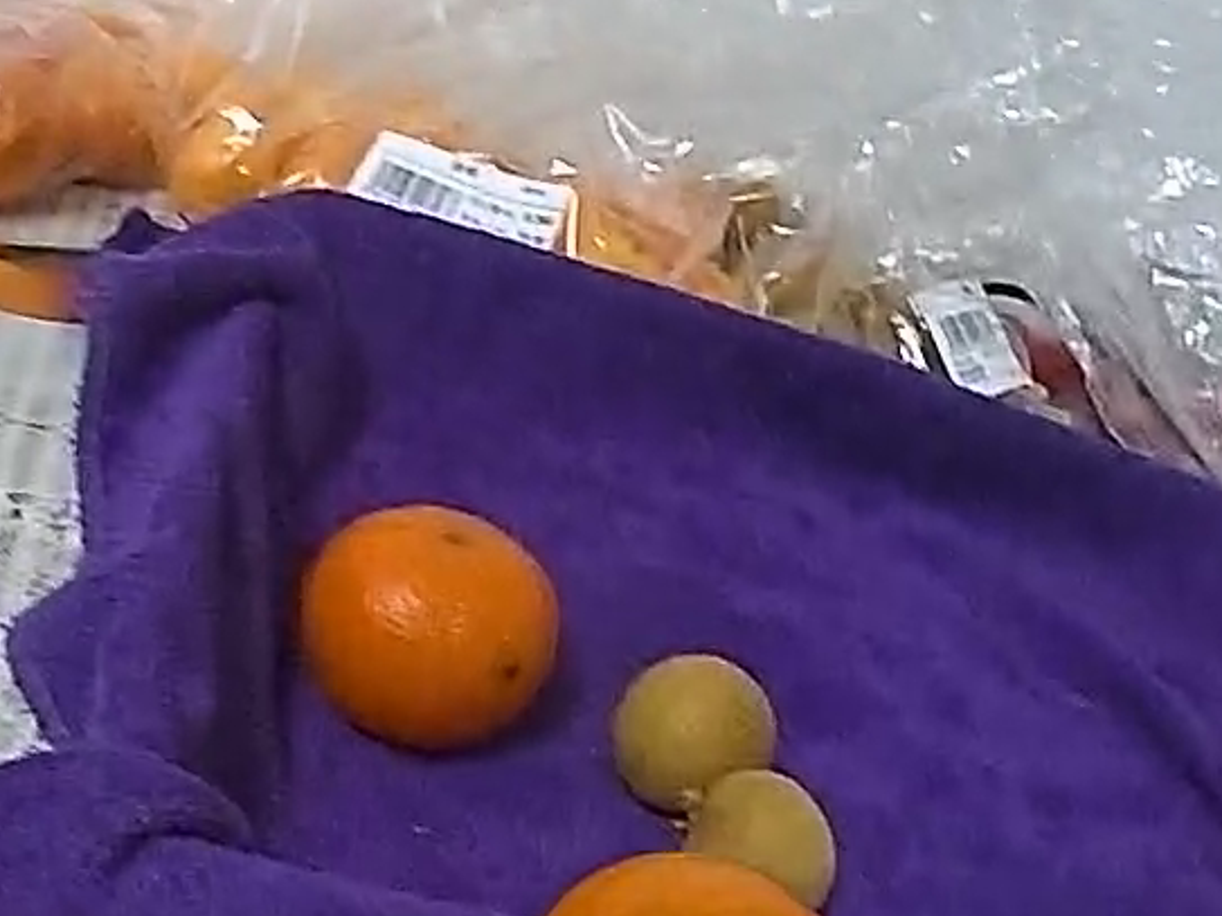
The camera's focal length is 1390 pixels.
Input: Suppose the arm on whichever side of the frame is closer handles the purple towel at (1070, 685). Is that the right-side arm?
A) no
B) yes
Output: B)
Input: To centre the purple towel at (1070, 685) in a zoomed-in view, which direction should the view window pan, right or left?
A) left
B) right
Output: B)
